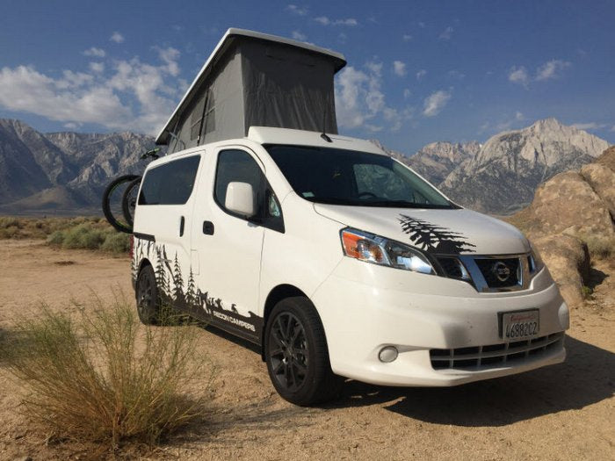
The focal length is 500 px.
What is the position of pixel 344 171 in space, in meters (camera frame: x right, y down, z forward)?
(0.33, -0.51, 4.37)

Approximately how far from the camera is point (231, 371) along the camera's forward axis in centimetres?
424

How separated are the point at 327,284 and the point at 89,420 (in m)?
1.56

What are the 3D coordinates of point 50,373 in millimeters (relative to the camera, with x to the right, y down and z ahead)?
(-1430, 797, 2791)

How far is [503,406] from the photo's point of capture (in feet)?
11.9

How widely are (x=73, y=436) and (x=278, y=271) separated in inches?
62.5

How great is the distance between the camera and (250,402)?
3.56m

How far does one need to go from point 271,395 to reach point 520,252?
6.72 ft

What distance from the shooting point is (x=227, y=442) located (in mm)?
2896

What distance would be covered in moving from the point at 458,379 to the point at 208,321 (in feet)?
7.56

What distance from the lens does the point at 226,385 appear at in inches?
153

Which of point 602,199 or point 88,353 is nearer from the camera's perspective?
point 88,353

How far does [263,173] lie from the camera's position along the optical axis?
400cm

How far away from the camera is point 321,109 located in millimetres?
8125

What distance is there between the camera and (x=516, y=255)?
341 centimetres

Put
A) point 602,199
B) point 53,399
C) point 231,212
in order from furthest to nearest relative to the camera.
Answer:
point 602,199 > point 231,212 > point 53,399

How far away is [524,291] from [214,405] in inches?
88.2

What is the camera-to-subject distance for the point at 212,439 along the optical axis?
292cm

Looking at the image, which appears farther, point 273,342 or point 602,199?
point 602,199

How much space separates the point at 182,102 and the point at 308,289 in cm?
738

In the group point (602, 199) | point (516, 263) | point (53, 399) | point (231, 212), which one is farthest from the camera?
point (602, 199)

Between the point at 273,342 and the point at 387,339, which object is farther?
the point at 273,342

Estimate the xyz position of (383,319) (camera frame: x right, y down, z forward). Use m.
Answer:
(0.45, 0.52, 2.95)
